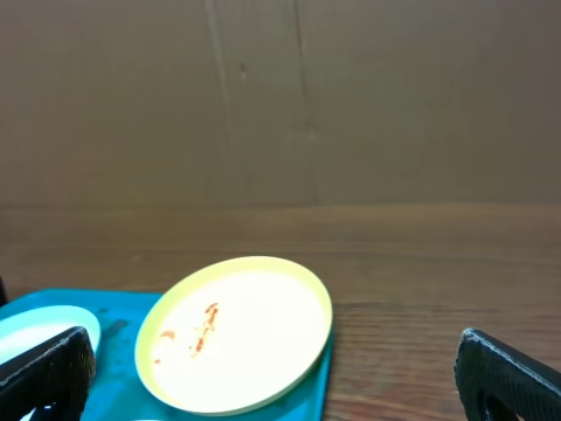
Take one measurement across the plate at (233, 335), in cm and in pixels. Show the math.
Actual size: about 18.2 cm
Edge pixels: (140, 374), (328, 298)
Size in pixels = sqrt((328 - 140)^2 + (374 - 298)^2) = 203 px
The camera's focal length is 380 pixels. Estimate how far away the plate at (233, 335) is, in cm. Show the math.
Distance from the camera = focal length * actual size / size in pixels = 380 * 18.2 / 203 = 34.1 cm
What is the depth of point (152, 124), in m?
0.702
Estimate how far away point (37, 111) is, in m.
0.776
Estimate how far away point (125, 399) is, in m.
0.327
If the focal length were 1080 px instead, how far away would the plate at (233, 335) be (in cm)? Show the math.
Distance from the camera = focal length * actual size / size in pixels = 1080 * 18.2 / 203 = 96.8 cm
